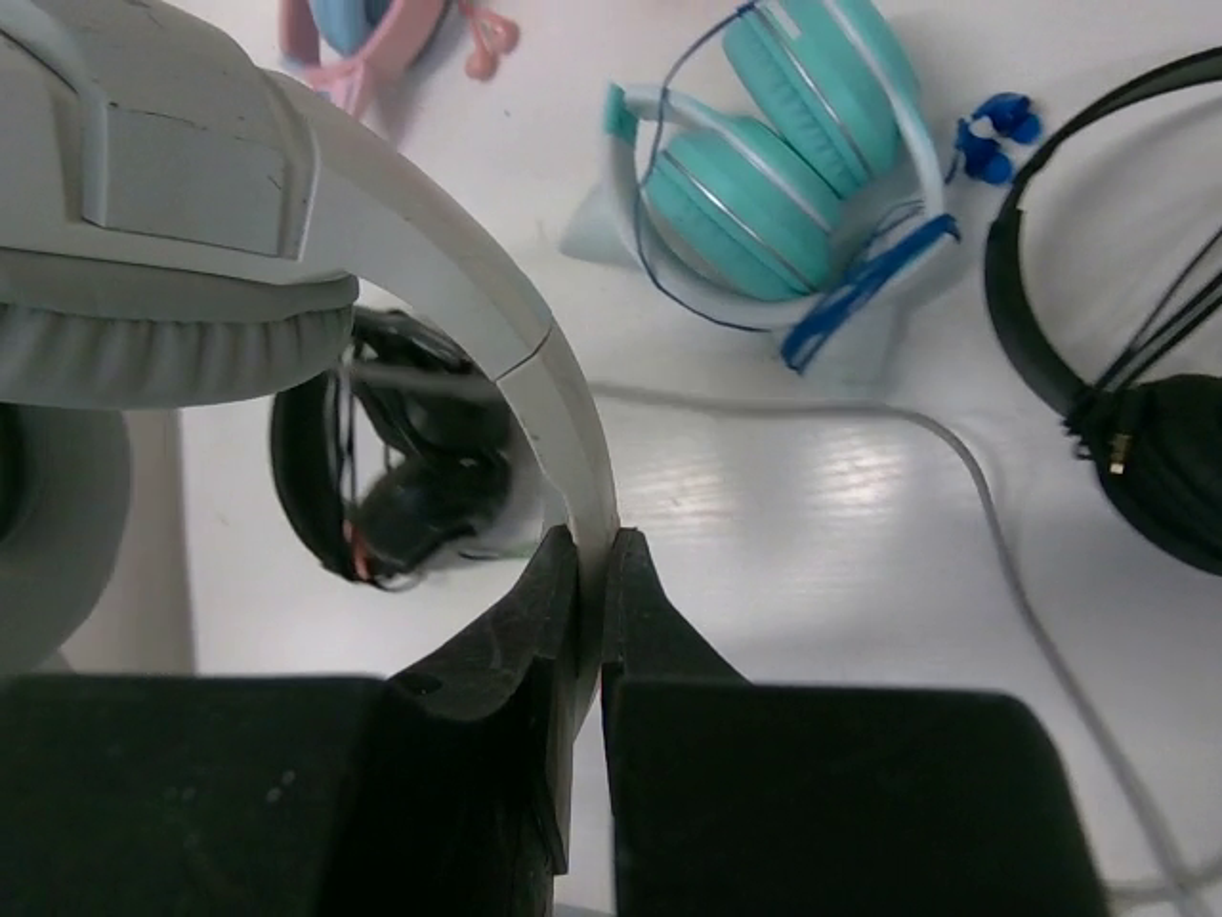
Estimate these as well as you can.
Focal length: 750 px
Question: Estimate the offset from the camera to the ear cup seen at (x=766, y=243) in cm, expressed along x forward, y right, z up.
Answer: (29.4, 5.5, 8.2)

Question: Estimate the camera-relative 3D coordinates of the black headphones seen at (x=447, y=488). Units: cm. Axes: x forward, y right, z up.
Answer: (37.9, -9.1, -1.8)

